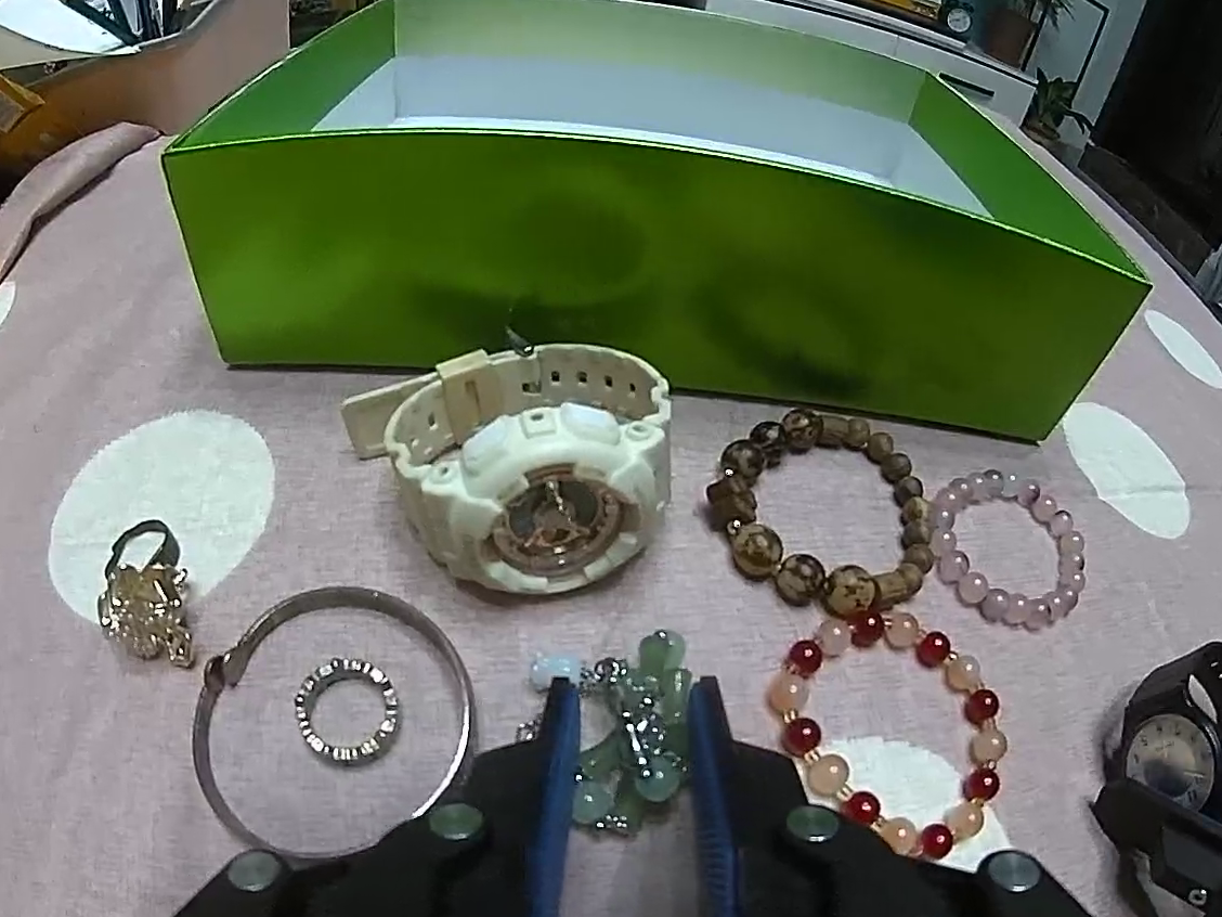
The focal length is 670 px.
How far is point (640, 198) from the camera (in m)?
0.137
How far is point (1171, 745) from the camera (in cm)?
11.5
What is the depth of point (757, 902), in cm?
6.8
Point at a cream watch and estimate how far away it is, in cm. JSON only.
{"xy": [555, 488], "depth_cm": 12.6}
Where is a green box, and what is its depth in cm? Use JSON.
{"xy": [753, 208], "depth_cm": 13.8}
